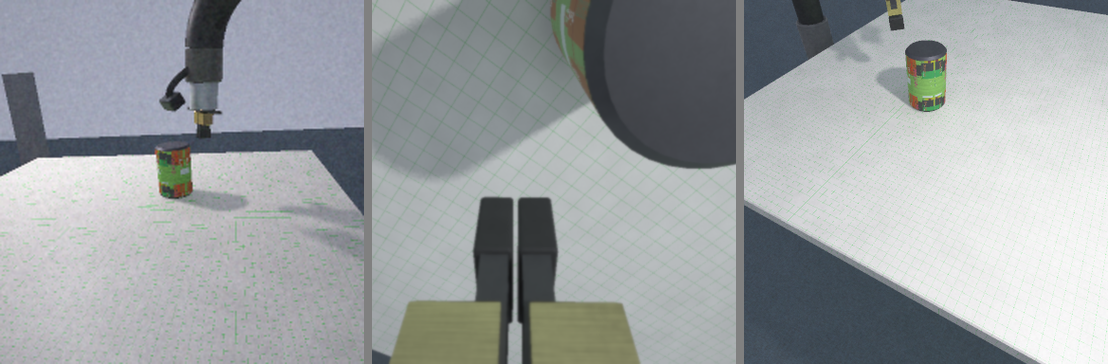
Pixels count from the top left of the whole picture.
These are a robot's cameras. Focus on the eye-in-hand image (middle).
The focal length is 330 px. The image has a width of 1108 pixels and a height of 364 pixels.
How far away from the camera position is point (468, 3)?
16.7 cm

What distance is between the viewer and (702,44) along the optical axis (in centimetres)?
8.2

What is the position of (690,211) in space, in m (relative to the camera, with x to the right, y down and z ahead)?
(0.094, 0.020, 0.249)

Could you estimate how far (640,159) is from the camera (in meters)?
0.224

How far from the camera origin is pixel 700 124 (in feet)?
0.305

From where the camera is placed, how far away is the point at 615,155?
0.724 ft

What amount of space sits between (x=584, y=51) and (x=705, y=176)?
0.179 metres

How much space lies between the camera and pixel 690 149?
0.097 m

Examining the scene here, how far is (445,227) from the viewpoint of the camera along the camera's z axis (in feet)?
0.781

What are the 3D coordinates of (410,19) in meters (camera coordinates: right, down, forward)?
(-0.076, -0.085, 0.167)

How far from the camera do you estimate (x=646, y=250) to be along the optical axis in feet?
0.872
